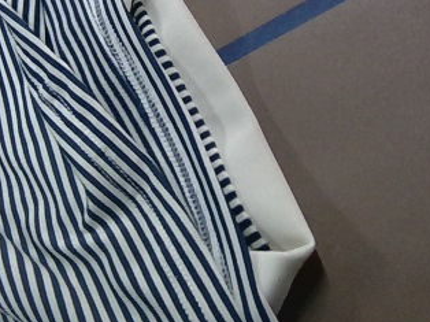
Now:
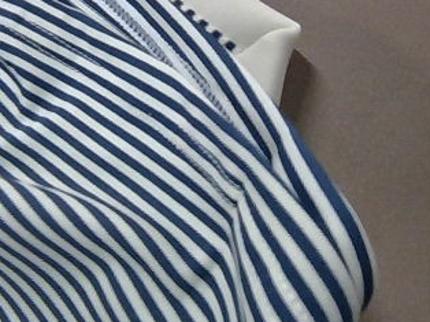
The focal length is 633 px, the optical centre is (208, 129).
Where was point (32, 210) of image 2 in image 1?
out of view
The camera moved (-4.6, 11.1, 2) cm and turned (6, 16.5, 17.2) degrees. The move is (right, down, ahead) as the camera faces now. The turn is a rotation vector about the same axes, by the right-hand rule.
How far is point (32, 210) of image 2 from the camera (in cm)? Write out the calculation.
In image 1: out of view, so can't triangulate
Estimated depth ≈ 21.8 cm
